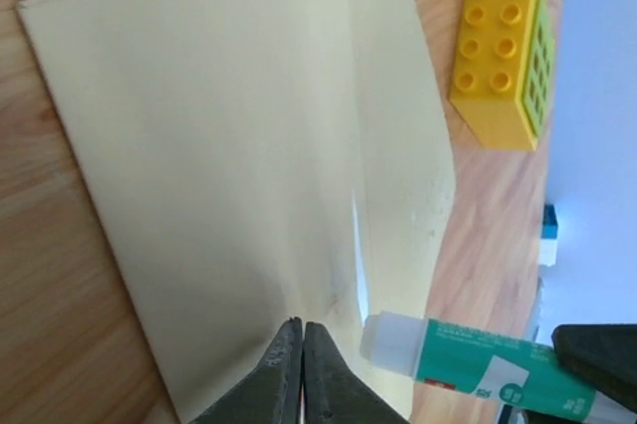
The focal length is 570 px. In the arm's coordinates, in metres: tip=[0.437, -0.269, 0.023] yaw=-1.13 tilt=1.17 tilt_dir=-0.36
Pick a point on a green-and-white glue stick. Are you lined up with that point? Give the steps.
Green-and-white glue stick: at (473, 361)
Where the gripper would land if lowered vertically: (261, 326)
Gap right in the picture ≈ 0.030 m
Gap up in the picture ≈ -0.009 m
Picture right, in the arm's axes = (cos(yaw), sin(yaw)) = (cos(-1.13), sin(-1.13)) = (0.427, -0.904)
Picture up, in the arm's axes = (-sin(yaw), cos(yaw)) = (0.904, 0.427)
Move = gap right × picture right + gap up × picture up = 0.030 × (0.427, -0.904) + (-0.009) × (0.904, 0.427) = (0.005, -0.031) m
Goal = tip + move = (0.437, -0.269) + (0.005, -0.031) = (0.442, -0.300) m
Length of the move = √(0.005² + (-0.031)²) = 0.031 m
Lined up (within 0.02 m)? 0.031 ≥ 0.02, so no
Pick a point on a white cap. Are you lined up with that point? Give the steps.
White cap: at (393, 338)
Where the gripper would land if lowered vertically: (261, 326)
Gap right in the picture ≈ 0.025 m
Gap up in the picture ≈ -0.005 m
Picture right, in the arm's axes = (cos(yaw), sin(yaw)) = (cos(-1.13), sin(-1.13)) = (0.427, -0.904)
Picture up, in the arm's axes = (-sin(yaw), cos(yaw)) = (0.904, 0.427)
Move = gap right × picture right + gap up × picture up = 0.025 × (0.427, -0.904) + (-0.005) × (0.904, 0.427) = (0.006, -0.025) m
Goal = tip + move = (0.437, -0.269) + (0.006, -0.025) = (0.443, -0.294) m
Length of the move = √(0.006² + (-0.025)²) = 0.026 m
Lined up (within 0.02 m)? 0.026 ≥ 0.02, so no
